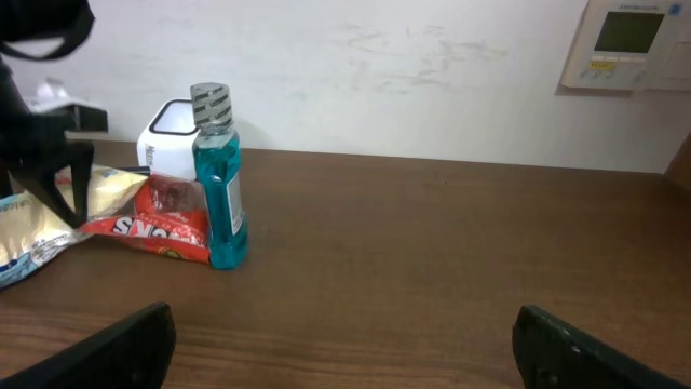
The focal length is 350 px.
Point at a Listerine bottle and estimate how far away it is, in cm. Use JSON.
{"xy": [217, 144], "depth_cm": 29.9}
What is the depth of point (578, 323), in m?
0.32
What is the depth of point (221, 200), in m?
0.32
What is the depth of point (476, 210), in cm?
48.8
